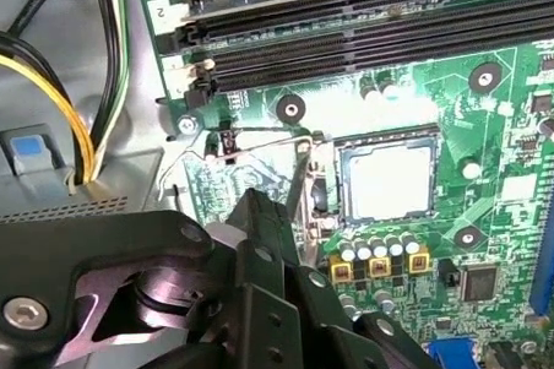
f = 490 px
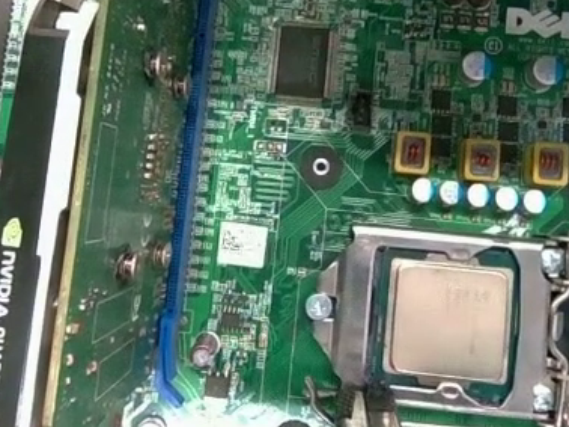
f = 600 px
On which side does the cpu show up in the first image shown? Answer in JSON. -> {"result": "right"}
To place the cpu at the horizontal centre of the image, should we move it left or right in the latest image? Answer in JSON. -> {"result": "left"}
